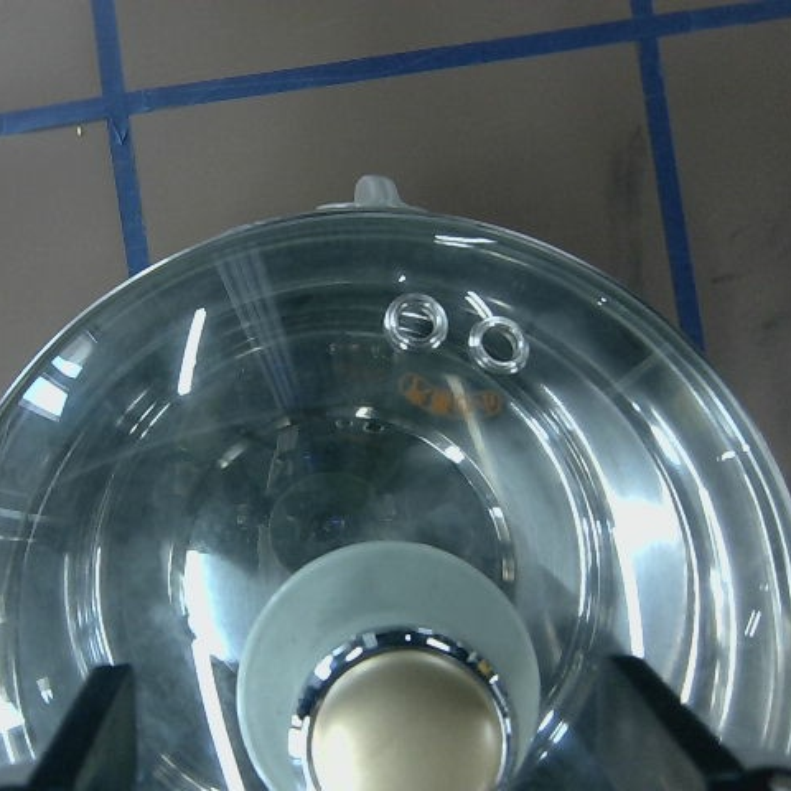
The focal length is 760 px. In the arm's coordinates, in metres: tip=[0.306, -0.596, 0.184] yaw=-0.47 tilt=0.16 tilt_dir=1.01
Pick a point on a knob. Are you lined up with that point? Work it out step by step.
Knob: pixel (407, 732)
Spot straight below the gripper: (361, 676)
Error right in the image ≈ 0.007 m
Error up in the image ≈ -0.004 m
Image right, in the arm's axes = (cos(yaw), sin(yaw)) = (cos(-0.47), sin(-0.47)) = (0.892, -0.453)
Image up, in the arm's axes = (-sin(yaw), cos(yaw)) = (0.453, 0.892)
Move = error right * image right + error up * image up = 0.007 * (0.892, -0.453) + (-0.004) * (0.453, 0.892) = (0.004, -0.007) m
Goal = tip + move = (0.306, -0.596) + (0.004, -0.007) = (0.310, -0.603) m
Distance to move = sqrt(0.004^2 + (-0.007)^2) = 0.008 m
Lined up (within 0.02 m)? 0.008 < 0.02, so yes
